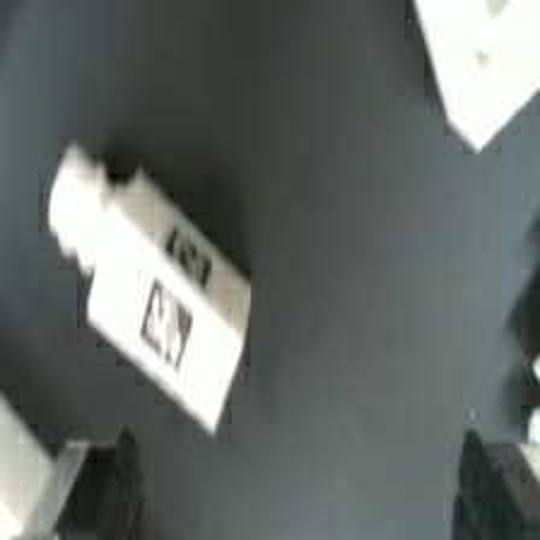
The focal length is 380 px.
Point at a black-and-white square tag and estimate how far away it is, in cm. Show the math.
Pixel: (165, 324)
Opposite edges: (145, 319), (189, 331)
Size in the image = √((189 − 145)² + (331 − 319)²) = 46 px
Actual size ≈ 1.9 cm
Distance from the camera = focal length × actual size ÷ size in the image = 380 × 1.9 ÷ 46 = 15.7 cm
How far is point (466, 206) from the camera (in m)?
0.178
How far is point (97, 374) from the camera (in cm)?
20.7
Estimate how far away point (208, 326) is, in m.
0.164
